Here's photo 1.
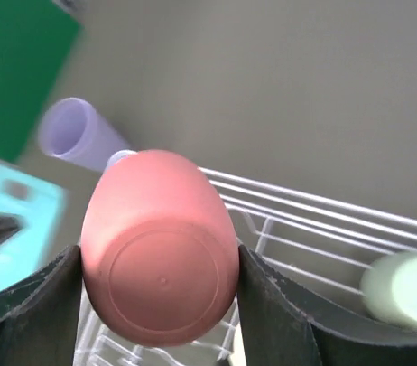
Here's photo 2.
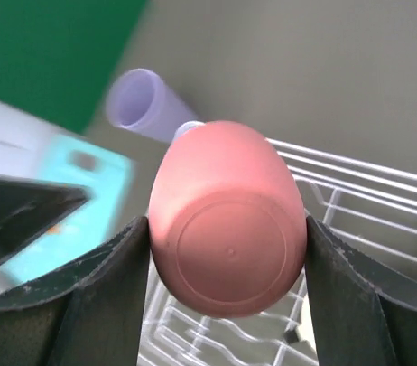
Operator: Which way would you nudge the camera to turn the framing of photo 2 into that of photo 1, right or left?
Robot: right
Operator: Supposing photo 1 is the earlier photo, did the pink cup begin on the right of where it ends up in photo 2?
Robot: no
